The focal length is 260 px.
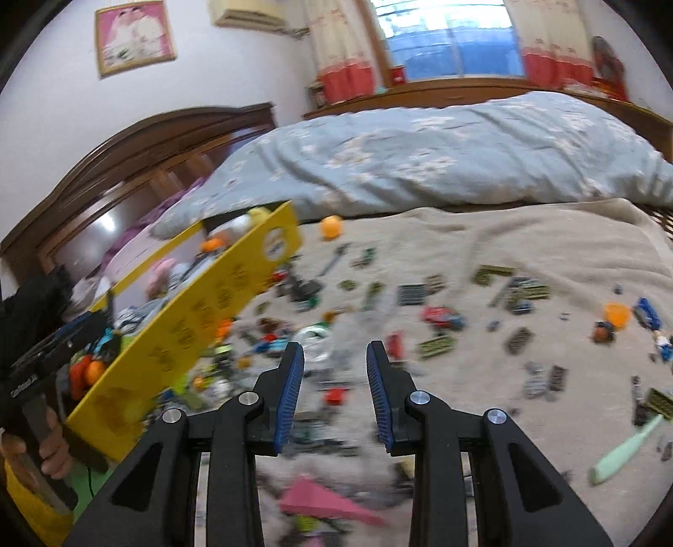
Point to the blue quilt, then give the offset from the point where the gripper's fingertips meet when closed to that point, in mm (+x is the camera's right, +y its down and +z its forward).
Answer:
(420, 155), offset (172, -299, 338)

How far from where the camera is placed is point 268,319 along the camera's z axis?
11.99 inches

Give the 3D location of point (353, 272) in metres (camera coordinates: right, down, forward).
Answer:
(0.024, -0.015, 0.364)

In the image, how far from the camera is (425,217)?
1.359ft

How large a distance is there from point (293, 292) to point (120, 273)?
2.447 ft

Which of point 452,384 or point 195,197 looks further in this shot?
point 195,197

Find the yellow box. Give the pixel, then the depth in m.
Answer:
[197,324], 0.292 m

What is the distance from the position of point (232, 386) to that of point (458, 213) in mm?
429

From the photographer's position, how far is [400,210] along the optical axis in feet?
1.535

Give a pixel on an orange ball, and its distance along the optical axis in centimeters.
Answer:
(332, 227), 45.5 centimeters

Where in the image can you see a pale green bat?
(622, 450)

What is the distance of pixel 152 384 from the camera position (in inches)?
8.99

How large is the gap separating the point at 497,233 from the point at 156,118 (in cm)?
162.2

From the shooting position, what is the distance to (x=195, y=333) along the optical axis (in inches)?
11.43

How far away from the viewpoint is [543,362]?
0.162 meters

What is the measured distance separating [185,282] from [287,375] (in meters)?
0.361

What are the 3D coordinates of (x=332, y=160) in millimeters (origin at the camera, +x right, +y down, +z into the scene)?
(-9, -316, 617)

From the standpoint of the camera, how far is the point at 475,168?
1.296 ft

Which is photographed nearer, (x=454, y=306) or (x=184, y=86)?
(x=454, y=306)

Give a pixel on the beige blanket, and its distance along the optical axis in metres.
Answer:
(525, 235), 0.304 metres

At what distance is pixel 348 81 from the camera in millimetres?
1829

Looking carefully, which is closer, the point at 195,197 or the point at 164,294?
the point at 164,294
